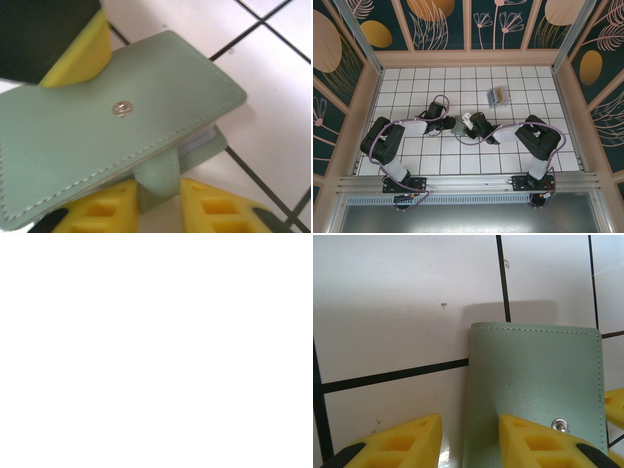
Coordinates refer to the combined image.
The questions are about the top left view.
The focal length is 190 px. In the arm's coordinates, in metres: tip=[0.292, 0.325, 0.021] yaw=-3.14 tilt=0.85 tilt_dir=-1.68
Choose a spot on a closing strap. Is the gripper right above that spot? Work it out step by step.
Closing strap: pixel (155, 177)
Spot straight below the gripper: (159, 189)
Gap right in the picture ≈ -0.003 m
Gap up in the picture ≈ 0.005 m
Picture right, in the arm's axes = (cos(yaw), sin(yaw)) = (cos(-3.14), sin(-3.14)) = (-1.000, -0.002)
Picture up, in the arm's axes = (-sin(yaw), cos(yaw)) = (0.002, -1.000)
Move = gap right × picture right + gap up × picture up = -0.003 × (-1.000, -0.002) + 0.005 × (0.002, -1.000) = (0.003, -0.005) m
Goal = tip + move = (0.292, 0.325) + (0.003, -0.005) = (0.295, 0.320) m
Distance to move = √(0.003² + (-0.005)²) = 0.006 m
Lined up (within 0.02 m)? 0.006 < 0.02, so yes
